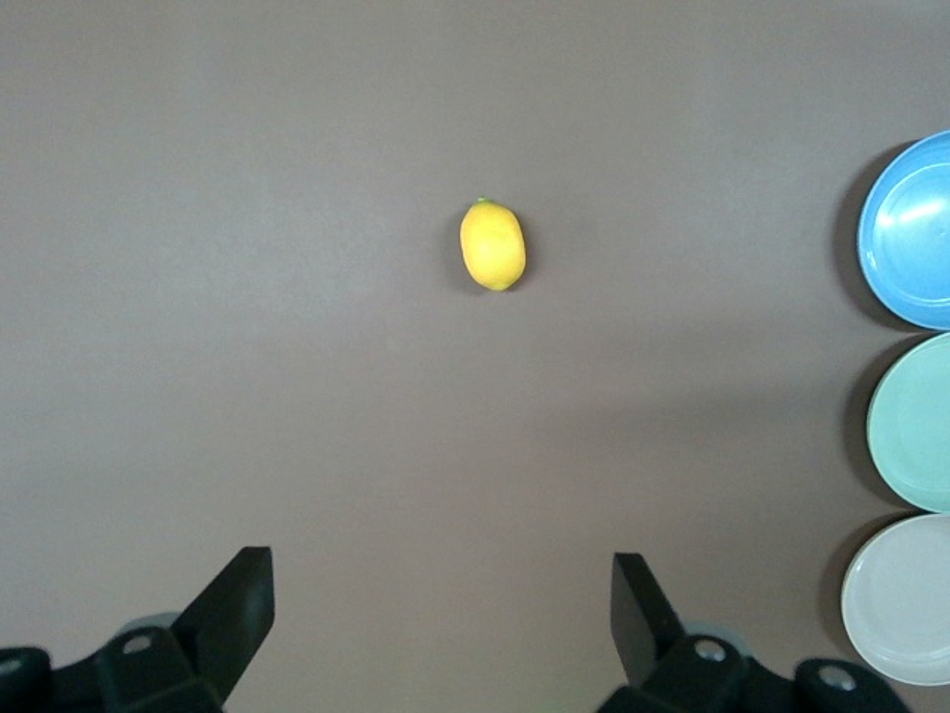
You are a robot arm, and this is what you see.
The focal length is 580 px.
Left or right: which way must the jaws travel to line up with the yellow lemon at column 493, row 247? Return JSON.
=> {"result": "right"}
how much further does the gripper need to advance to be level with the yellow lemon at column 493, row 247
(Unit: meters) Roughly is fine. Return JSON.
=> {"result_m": 0.40}
